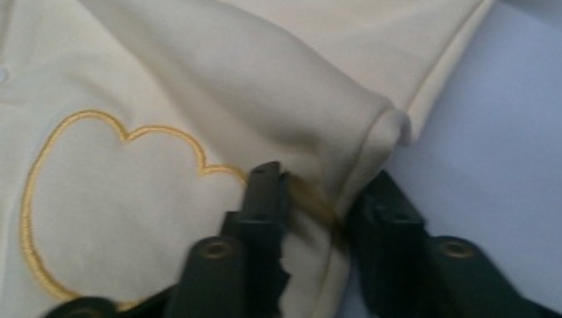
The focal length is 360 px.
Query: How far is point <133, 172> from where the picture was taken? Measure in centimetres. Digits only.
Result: 12.5
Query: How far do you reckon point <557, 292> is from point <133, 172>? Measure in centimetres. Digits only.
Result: 13.7
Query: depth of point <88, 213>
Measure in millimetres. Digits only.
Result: 118
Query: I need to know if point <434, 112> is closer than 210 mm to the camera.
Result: Yes.
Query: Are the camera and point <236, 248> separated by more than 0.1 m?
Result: No.
